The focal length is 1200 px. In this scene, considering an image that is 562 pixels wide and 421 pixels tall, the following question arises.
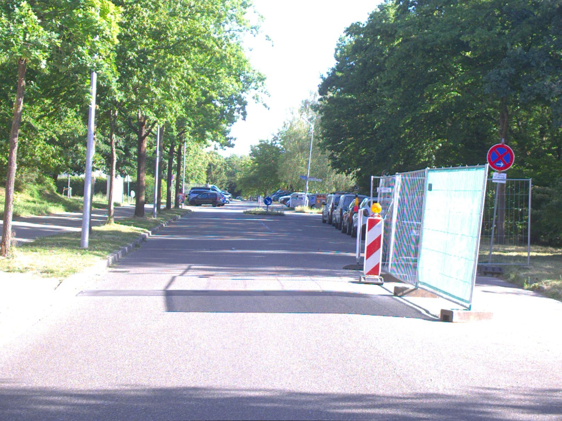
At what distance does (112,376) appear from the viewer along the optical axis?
402 inches

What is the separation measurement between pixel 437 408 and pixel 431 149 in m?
40.1

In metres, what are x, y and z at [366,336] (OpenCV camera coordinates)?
(0.94, 1.37, 13.15)

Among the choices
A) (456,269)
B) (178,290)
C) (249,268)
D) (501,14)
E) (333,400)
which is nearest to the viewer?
(333,400)

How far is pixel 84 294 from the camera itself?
18.3m

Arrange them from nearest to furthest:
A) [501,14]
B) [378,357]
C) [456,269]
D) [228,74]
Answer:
[378,357] < [456,269] < [501,14] < [228,74]

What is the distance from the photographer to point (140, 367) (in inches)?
422

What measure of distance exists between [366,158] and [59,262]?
49.3 meters

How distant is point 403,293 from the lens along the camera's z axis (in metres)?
19.3

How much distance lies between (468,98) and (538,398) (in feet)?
116

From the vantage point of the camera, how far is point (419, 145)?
48.9 meters

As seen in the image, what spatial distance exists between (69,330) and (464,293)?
5.55 m

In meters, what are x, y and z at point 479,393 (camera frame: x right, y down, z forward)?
(1.59, 1.45, 9.67)

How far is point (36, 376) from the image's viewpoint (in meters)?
10.2

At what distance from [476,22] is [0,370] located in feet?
86.8

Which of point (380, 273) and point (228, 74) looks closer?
point (380, 273)

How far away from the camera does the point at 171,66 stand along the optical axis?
4205 cm

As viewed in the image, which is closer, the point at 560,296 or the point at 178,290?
the point at 178,290

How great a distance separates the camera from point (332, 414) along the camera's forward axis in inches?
337

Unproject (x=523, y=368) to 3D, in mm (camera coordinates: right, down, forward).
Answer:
(2278, 1476, 11373)

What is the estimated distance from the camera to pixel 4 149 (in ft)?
162

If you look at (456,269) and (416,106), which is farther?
(416,106)

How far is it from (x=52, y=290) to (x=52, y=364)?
7.42 meters
